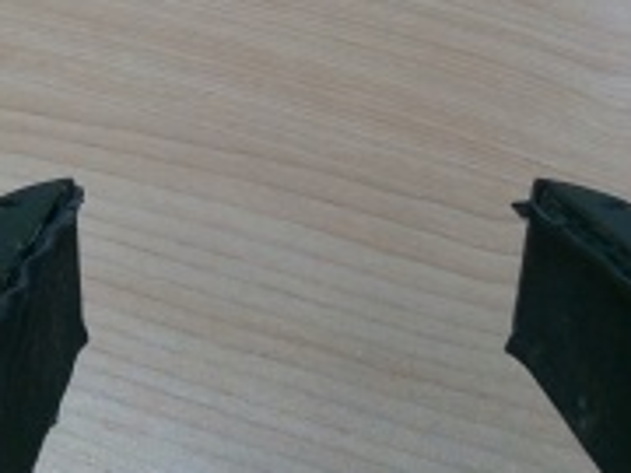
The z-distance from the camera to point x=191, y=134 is 201 mm.
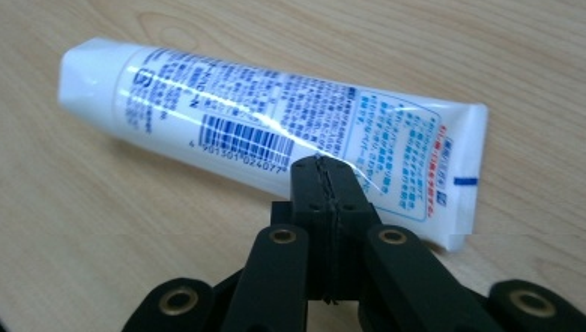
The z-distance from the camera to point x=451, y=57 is 142 mm.
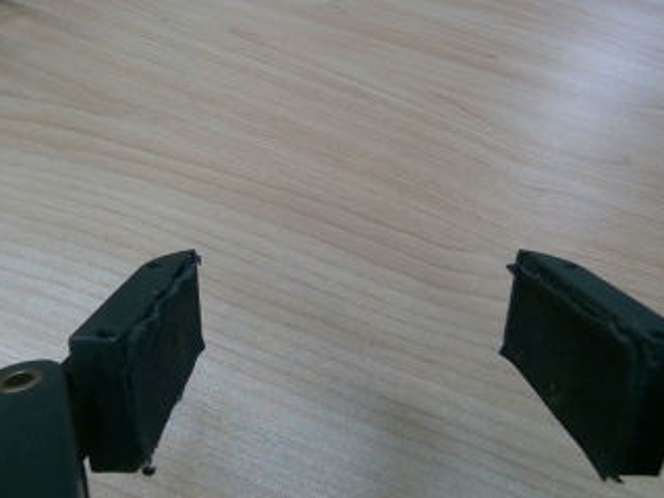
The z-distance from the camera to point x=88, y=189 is 162 mm.
